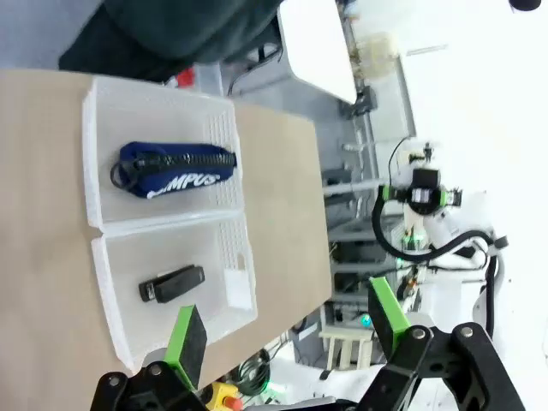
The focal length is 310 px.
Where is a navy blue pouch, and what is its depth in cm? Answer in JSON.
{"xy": [151, 170], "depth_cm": 41.0}
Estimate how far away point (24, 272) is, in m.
0.313
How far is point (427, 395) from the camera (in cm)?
61.2
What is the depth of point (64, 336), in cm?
34.8
